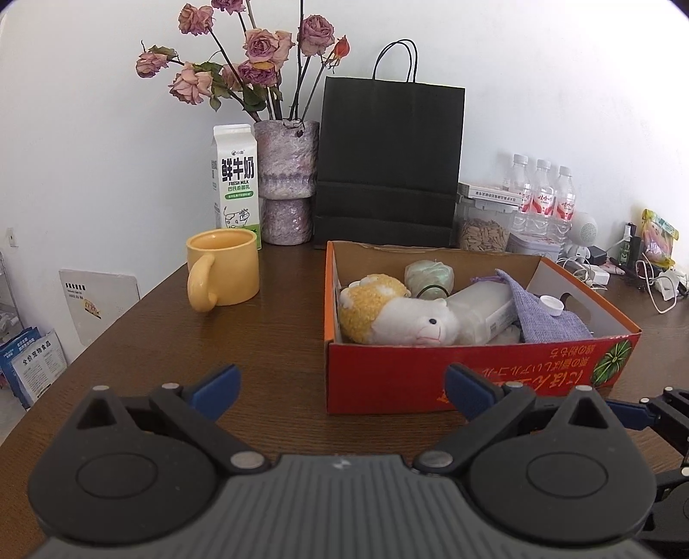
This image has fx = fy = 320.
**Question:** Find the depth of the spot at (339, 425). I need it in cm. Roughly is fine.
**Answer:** 23 centimeters

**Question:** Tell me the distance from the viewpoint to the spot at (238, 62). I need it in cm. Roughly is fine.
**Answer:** 54 centimeters

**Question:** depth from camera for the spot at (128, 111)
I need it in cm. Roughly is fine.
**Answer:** 60 centimeters

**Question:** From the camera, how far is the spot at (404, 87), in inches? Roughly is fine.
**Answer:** 19 inches

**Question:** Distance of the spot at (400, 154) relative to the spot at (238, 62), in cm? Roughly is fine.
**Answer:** 41 centimeters

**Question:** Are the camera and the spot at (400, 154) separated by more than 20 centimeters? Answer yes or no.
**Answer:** Yes

